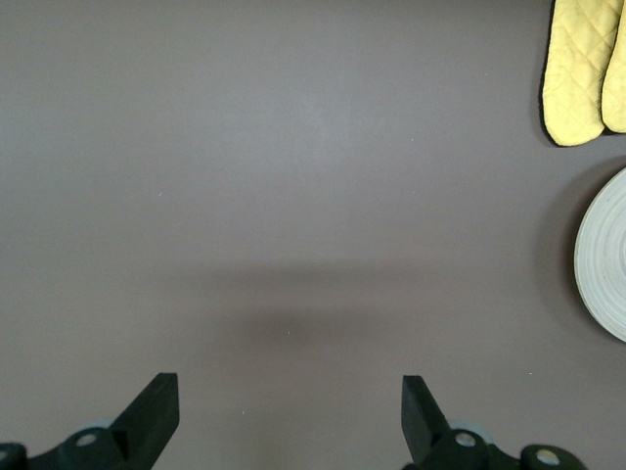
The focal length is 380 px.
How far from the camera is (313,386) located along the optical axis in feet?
1.933

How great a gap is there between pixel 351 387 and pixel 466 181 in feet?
1.173

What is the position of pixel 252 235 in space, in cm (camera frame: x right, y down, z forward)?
(-9.3, -0.5, 55.6)

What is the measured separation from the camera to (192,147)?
0.540 metres

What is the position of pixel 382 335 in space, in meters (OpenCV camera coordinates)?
(0.102, 0.147, 0.581)

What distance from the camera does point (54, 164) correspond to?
54.0 centimetres

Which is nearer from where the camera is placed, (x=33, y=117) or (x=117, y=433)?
(x=117, y=433)

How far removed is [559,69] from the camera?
1.704ft

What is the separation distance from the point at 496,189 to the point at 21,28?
70.3cm

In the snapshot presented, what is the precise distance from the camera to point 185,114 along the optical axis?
534 mm

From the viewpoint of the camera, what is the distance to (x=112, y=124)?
0.534 meters

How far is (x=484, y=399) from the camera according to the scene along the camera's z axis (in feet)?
1.965

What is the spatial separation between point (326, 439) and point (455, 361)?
23.9 centimetres

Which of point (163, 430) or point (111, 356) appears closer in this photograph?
point (163, 430)

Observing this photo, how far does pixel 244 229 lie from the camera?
1.821 feet

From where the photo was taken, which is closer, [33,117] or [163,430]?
[163,430]

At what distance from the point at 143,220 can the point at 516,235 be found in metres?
0.555

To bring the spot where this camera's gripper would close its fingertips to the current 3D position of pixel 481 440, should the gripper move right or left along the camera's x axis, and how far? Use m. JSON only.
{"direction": "right", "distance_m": 0.056}

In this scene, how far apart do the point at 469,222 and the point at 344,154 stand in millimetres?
211

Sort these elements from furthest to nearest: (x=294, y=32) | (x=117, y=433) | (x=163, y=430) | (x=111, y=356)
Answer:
1. (x=111, y=356)
2. (x=294, y=32)
3. (x=163, y=430)
4. (x=117, y=433)

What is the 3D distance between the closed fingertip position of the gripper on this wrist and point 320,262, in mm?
401

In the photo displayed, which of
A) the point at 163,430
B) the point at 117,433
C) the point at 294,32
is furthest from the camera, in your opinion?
the point at 294,32

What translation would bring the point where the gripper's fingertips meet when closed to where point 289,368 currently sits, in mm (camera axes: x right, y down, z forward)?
(-32, 137, 420)

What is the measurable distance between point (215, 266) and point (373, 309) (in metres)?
0.245

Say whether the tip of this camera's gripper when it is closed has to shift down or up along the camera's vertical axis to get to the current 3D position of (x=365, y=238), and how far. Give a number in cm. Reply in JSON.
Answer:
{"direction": "up", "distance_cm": 6.3}

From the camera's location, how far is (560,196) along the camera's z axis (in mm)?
560

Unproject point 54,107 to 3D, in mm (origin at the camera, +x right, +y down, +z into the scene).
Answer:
(-369, -186, 529)
